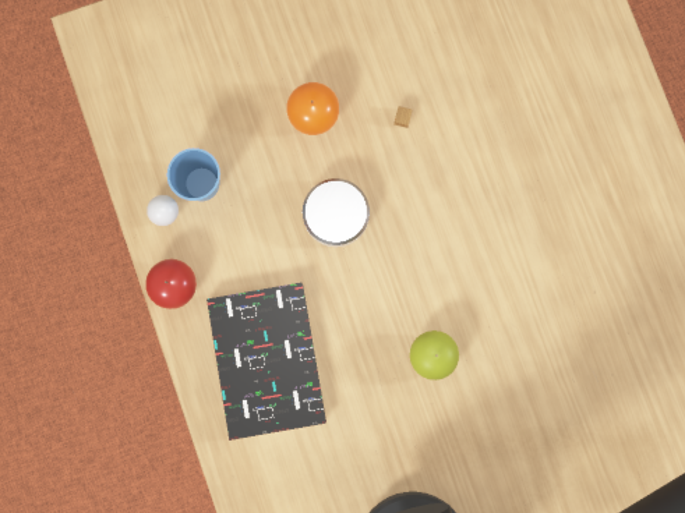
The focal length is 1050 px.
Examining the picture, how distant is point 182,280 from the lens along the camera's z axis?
4.233 feet

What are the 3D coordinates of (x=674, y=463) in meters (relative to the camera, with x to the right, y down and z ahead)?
(0.417, 0.260, 1.325)

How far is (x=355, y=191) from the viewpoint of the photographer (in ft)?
4.325

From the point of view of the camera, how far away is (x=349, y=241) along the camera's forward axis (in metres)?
1.317

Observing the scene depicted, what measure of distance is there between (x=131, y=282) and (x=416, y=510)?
114.0cm

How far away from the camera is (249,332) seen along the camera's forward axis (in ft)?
4.312

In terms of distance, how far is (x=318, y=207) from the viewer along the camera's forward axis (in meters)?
1.317

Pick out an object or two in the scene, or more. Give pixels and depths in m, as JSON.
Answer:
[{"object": "cup", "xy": [194, 174], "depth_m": 1.351}, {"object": "book", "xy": [265, 361], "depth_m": 1.311}, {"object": "ball", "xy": [162, 209], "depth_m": 1.312}, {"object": "can", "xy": [335, 212], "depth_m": 1.316}]

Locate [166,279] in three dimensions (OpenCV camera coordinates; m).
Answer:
(-0.216, 0.028, 1.286)

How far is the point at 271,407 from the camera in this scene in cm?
130.7

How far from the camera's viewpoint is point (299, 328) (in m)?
1.315

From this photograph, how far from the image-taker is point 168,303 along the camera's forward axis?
1294mm
